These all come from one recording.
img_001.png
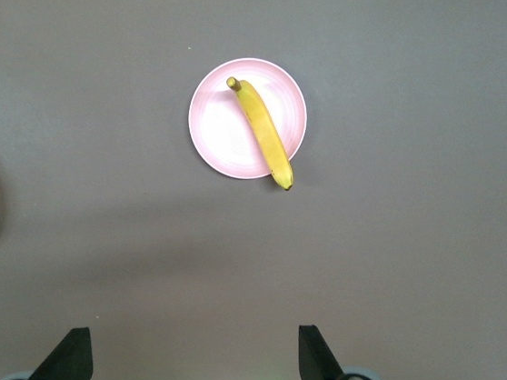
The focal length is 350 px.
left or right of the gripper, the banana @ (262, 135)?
right
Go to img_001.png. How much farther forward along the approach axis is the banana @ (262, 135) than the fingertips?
41.1 centimeters
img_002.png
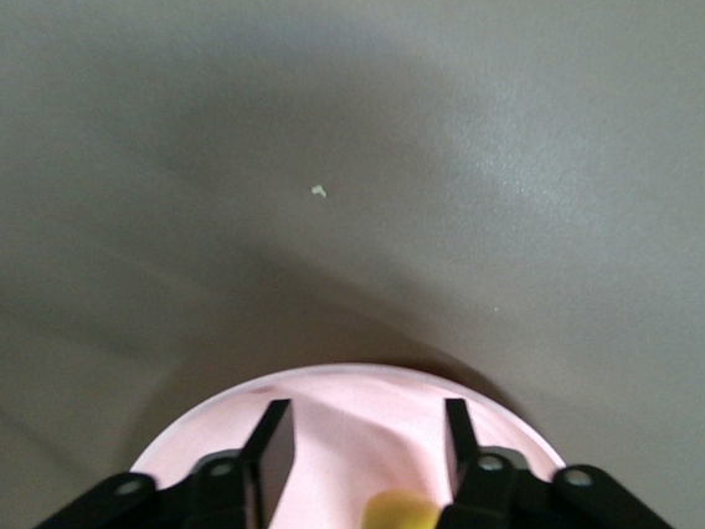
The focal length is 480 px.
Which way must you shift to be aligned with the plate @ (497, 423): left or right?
right
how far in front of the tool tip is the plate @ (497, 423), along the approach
1.3 centimeters
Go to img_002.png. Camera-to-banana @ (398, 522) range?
15.5 centimeters
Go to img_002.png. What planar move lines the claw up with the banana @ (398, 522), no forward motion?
right by 1.0 centimeters, down by 2.6 centimeters
